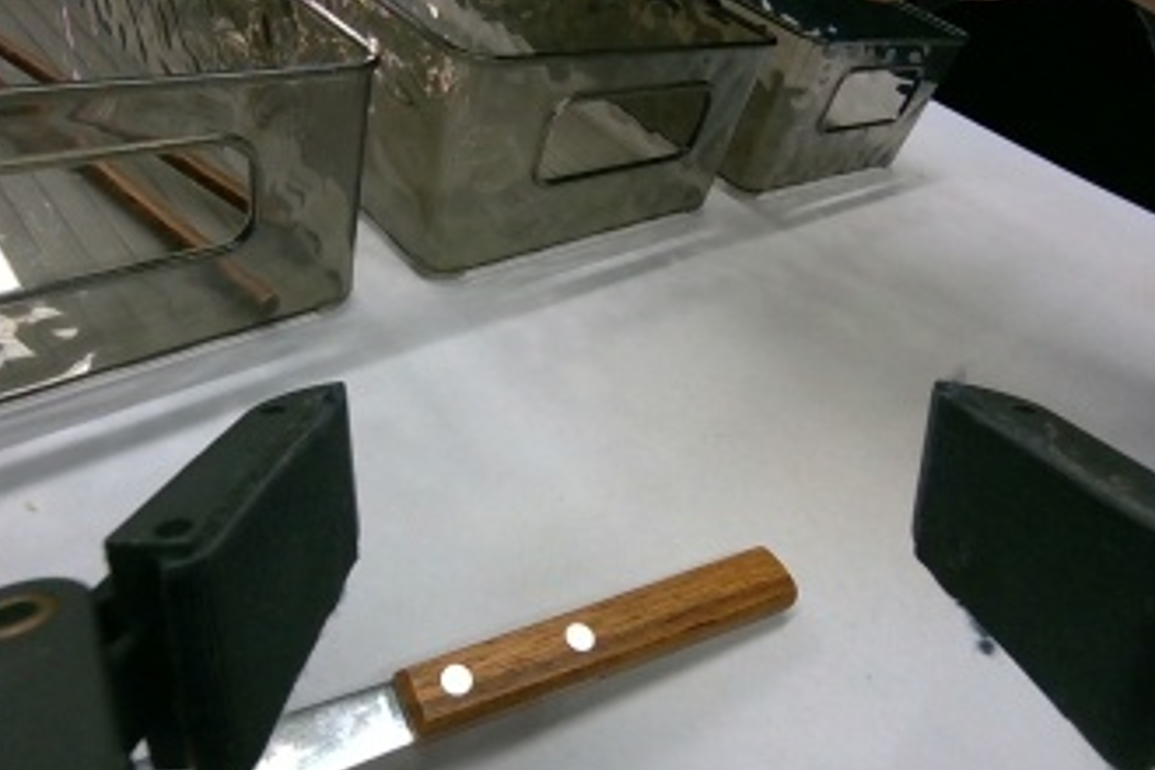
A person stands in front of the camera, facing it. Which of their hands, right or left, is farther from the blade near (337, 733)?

Left

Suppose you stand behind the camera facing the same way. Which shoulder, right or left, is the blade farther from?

Right

